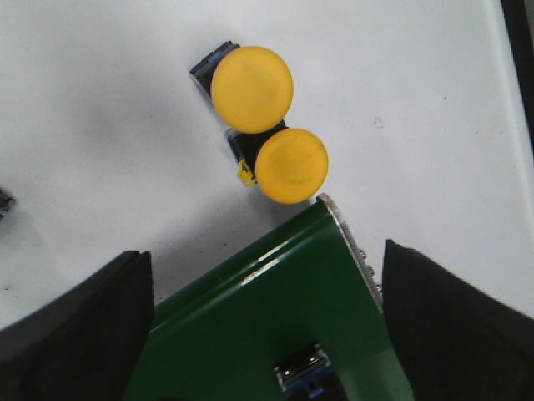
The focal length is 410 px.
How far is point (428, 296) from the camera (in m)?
0.094
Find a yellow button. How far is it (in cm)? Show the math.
Position in the image: (253, 81)
Endpoints: (251, 46), (251, 133)
Apparent size = 133 − 46 = 87 px
Real size ≈ 3.8 cm
Distance from the camera = focal length × real size / apparent size = 410 × 3.8 / 87 = 17.9 cm
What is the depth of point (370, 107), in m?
0.286
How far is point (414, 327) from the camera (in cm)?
10.0
